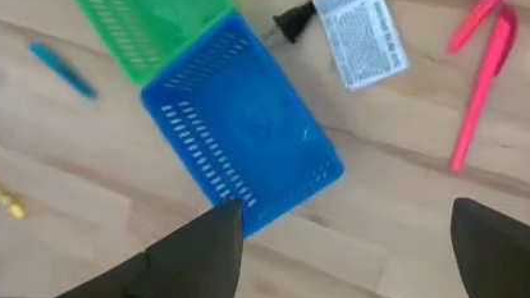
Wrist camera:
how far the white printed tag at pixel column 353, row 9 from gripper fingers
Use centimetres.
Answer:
28cm
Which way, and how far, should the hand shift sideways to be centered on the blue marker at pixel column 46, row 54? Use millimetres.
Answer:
286mm to the left
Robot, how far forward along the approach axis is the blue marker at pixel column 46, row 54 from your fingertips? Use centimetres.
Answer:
34cm
